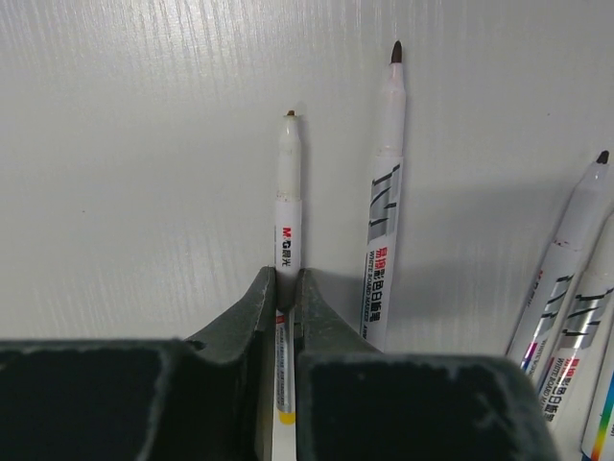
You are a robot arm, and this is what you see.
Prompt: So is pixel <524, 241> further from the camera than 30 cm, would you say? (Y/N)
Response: N

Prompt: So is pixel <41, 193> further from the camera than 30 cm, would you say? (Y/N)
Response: N

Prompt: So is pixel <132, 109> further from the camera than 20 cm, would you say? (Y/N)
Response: N

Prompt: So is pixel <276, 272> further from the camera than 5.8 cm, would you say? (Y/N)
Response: Y

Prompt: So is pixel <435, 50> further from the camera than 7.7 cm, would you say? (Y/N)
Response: Y

